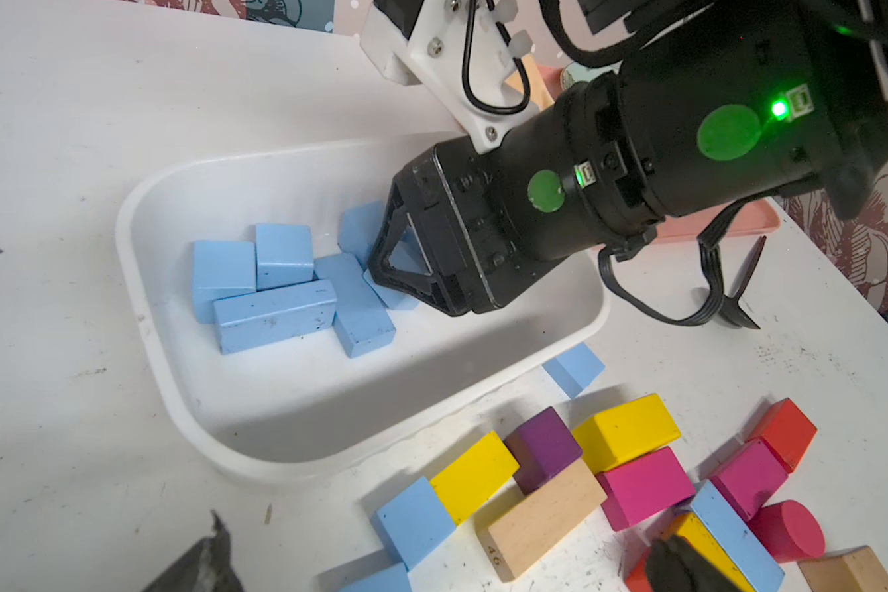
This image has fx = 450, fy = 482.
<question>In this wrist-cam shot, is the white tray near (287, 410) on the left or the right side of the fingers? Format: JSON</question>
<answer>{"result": "left"}</answer>
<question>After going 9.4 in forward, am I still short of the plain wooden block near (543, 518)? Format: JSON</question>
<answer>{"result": false}</answer>
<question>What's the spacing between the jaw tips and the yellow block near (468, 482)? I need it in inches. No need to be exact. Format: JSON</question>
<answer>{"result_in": 6}</answer>
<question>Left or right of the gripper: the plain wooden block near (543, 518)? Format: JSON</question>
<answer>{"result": "right"}</answer>
